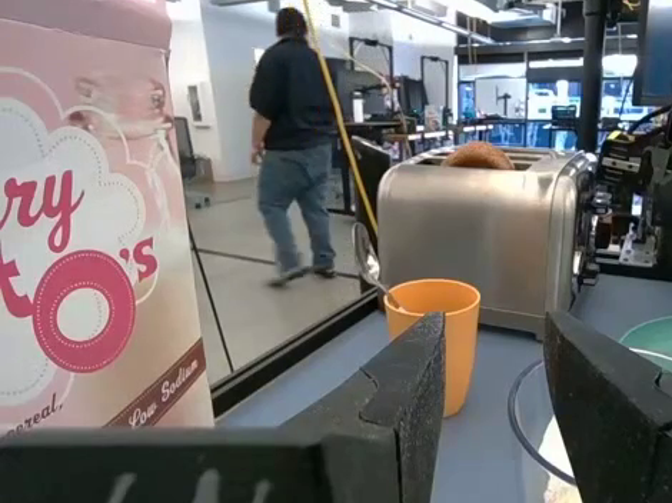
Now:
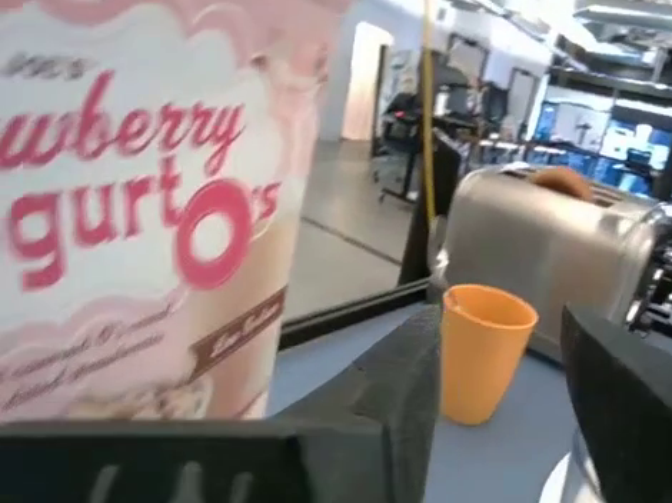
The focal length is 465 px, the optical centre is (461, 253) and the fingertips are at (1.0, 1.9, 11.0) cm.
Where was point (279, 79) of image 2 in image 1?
[109, 131]
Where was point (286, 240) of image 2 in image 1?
[181, 294]
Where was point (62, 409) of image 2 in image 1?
out of view
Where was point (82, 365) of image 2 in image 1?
out of view
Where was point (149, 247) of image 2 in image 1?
[2, 346]
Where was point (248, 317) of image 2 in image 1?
[163, 383]
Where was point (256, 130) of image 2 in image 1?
[100, 191]
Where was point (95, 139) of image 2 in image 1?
out of view
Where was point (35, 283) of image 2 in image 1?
out of view
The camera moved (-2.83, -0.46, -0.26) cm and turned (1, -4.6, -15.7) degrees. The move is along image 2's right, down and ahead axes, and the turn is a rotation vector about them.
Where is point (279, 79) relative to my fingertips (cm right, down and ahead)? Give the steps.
In image 1: (109, 131)
Lens distortion: small
Without the rotation = (109, 131) rotated by (-1, 4.6, 15.7) degrees = (207, 65)
Disparity in x = 207 - 279 = -72 px
Pixels from centre = 207 - 461 = -254 px
Depth = (focal length * move right - pixels from centre * move ahead) / disparity = (465 * (-2.83) - (-254) * (-0.26)) / (-72) = (-1315.95 - 66.04) / (-72) = -1381.99 / (-72) = 19.2 cm
Right of the camera = (x - centre x) * depth / focal length = (279 - 461) * 19.2 / 465 = -7.5 cm
Down from the camera = (y - centre y) * depth / focal length = (79 - 253) * 19.2 / 465 = -7.2 cm
Offset = (right, down, depth) - fingertips = (-7.5, -7.2, 19.2) - (1.0, 1.9, 11.0) = (-8.5, -9.1, 8.2) cm
Would closing now pinch that exact spot? no
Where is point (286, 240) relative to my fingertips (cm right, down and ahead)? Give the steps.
In image 1: (181, 294)
Lens distortion: small
Without the rotation = (181, 294) rotated by (-1, 4.6, 15.7) degrees = (228, 231)
Disparity in x = 228 - 286 = -58 px
Pixels from centre = 228 - 461 = -233 px
Depth = (focal length * move right - pixels from centre * move ahead) / disparity = (465 * (-2.83) - (-233) * (-0.26)) / (-58) = (-1315.95 - 60.58) / (-58) = -1376.53 / (-58) = 23.7 cm
Right of the camera = (x - centre x) * depth / focal length = (286 - 461) * 23.7 / 465 = -8.9 cm
Down from the camera = (y - centre y) * depth / focal length = (240 - 253) * 23.7 / 465 = -0.7 cm
Offset = (right, down, depth) - fingertips = (-8.9, -0.7, 23.7) - (1.0, 1.9, 11.0) = (-9.9, -2.6, 12.7) cm
Would closing now pinch that exact spot? no
